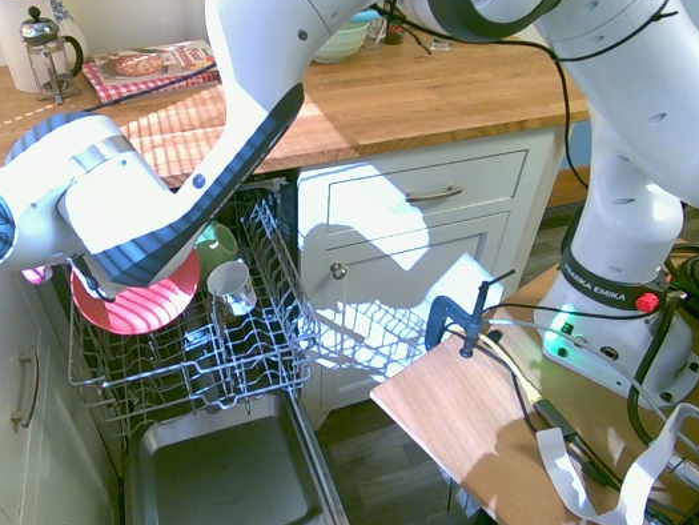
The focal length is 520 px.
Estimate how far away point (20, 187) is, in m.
0.445
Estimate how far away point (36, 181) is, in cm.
45.3
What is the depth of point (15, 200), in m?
0.440
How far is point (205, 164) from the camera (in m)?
0.464
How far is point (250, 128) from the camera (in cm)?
44.8
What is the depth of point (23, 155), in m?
0.464
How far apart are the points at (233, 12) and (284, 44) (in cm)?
4.6
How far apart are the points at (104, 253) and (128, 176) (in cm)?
7.4
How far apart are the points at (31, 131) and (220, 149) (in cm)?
18.2
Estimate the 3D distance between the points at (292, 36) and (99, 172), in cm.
20.9
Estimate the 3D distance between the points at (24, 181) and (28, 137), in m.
0.056
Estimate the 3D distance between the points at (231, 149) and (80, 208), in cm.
14.8
